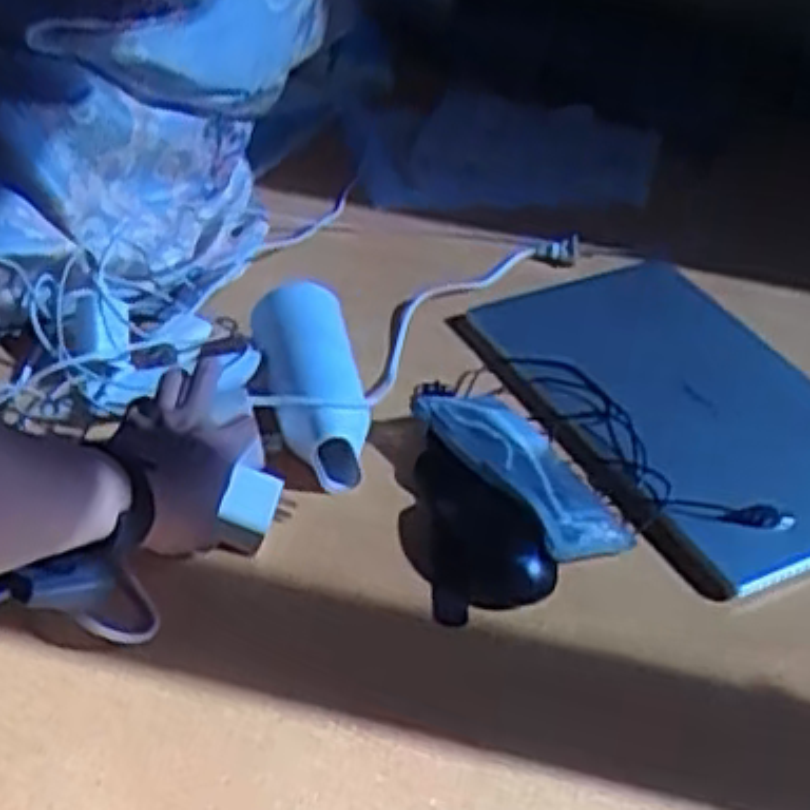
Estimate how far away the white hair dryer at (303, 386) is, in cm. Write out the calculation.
Edges: (278, 285), (338, 493)
Real span ~ 17.8 cm
Apparent span = sqrt((338 - 278)**2 + (493 - 285)**2) = 216 px
Focal length ~ 1180 px
Depth = focal length * real span / apparent span = 1180 * 17.8 / 216 = 97.2 cm
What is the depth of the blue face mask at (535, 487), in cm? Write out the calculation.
Edges: (431, 388), (599, 557)
Real span ~ 19.0 cm
Apparent span = sqrt((599 - 431)**2 + (557 - 388)**2) = 238 px
Depth = focal length * real span / apparent span = 1180 * 19.0 / 238 = 94.2 cm
